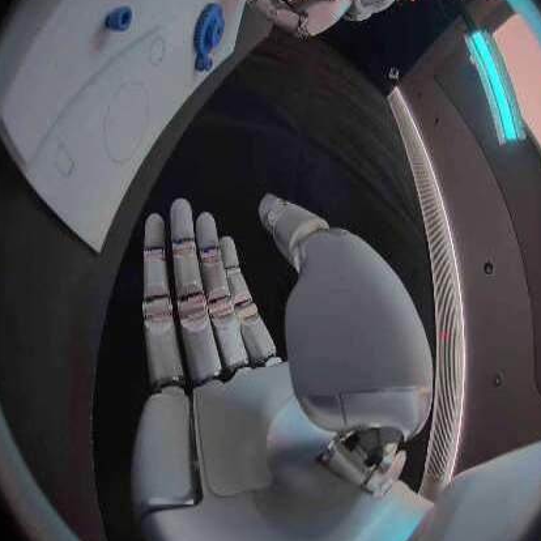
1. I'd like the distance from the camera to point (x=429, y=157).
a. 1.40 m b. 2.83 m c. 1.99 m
a.
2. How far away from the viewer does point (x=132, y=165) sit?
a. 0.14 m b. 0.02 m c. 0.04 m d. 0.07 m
a.
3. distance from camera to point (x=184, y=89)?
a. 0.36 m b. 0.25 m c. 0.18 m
c.
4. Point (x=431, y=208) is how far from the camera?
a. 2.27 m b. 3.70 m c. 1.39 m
c.
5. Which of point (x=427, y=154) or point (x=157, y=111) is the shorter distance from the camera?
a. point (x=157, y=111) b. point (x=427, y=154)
a.
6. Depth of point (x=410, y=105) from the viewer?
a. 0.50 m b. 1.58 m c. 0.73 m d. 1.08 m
b.
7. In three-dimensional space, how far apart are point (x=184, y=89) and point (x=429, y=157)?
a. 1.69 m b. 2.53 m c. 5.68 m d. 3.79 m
b.
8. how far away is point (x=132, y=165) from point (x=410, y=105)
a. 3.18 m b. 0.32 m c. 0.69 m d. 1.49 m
a.
